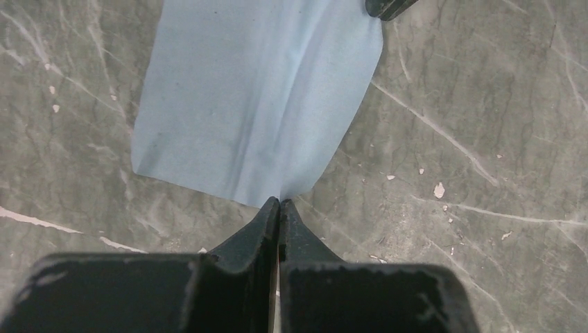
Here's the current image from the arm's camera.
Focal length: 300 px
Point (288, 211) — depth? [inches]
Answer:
4.8
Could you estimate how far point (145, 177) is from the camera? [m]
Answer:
0.175
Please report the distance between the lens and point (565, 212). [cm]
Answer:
16.8
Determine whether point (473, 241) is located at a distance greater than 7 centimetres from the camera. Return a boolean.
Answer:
True
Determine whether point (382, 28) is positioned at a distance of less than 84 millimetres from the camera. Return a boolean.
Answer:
False
